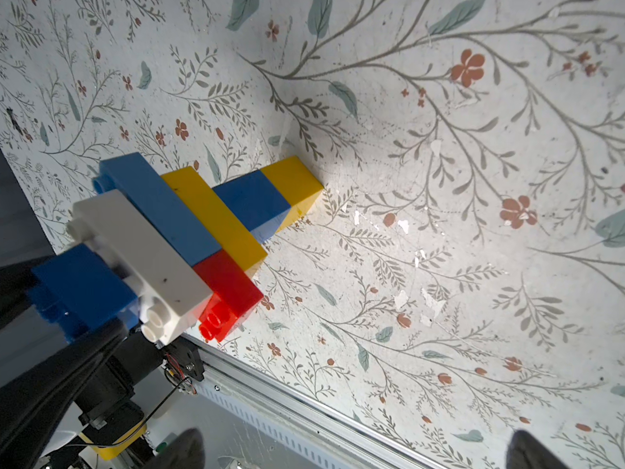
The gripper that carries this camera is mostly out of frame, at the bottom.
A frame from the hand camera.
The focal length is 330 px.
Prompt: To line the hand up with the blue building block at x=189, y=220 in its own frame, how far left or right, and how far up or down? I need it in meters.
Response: Aligning the claw with the blue building block at x=189, y=220 in the gripper frame takes 0.082 m to the left and 0.036 m up.

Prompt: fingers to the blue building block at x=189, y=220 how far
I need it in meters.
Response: Measured from the fingertips, the blue building block at x=189, y=220 is 0.122 m away.

